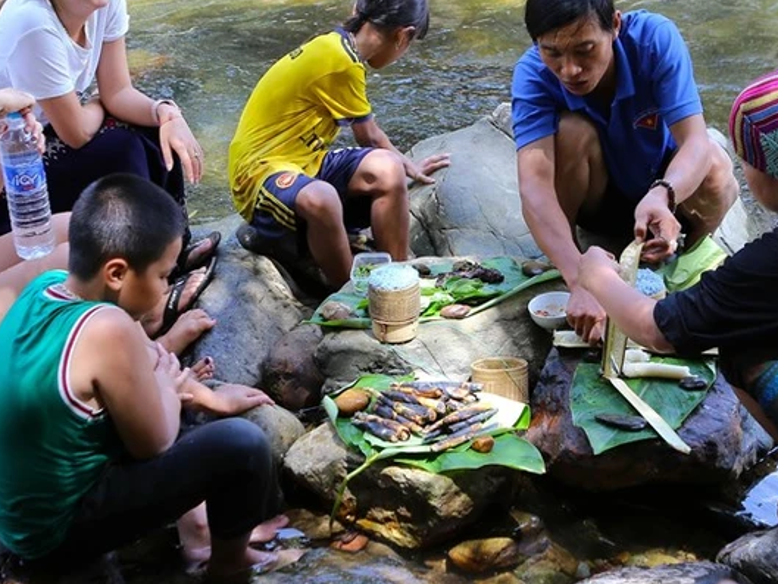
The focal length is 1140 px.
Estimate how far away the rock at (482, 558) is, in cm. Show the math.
Opposite edges: (447, 560), (518, 550)
Real span ≈ 22.9 cm
Span in pixels = √((518 − 447)² + (560 − 550)²) = 72 px
Distance = focal length × real span / span in pixels = 1140 × 22.9 / 72 = 362.6 cm
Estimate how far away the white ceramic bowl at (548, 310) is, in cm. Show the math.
Opposite edges: (527, 309), (566, 309)
Real span ≈ 14.9 cm
Span in pixels = 566 − 527 = 39 px
Distance = focal length × real span / span in pixels = 1140 × 14.9 / 39 = 435.5 cm
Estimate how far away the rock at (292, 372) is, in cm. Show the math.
Opposite edges: (299, 324), (299, 411)
Real span ≈ 33.5 cm
Span in pixels = 411 − 324 = 87 px
Distance = focal length × real span / span in pixels = 1140 × 33.5 / 87 = 439.0 cm
